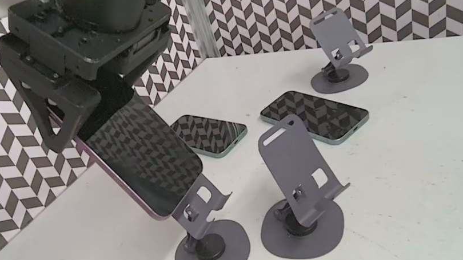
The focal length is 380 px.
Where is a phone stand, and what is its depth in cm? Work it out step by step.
Pixel: (303, 220)
Edges: (301, 121), (306, 258)
Size in pixels = sqrt((306 - 301)**2 + (258 - 121)**2) = 137 px
Actual size ~ 12.4 cm
Distance from the camera = focal length * actual size / size in pixels = 380 * 12.4 / 137 = 34.4 cm
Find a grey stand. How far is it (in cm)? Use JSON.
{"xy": [341, 76], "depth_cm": 59.3}
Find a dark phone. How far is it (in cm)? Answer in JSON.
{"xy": [212, 135], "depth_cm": 59.0}
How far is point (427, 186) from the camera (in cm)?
38.2
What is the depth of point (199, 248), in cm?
41.5
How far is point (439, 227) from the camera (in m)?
0.342
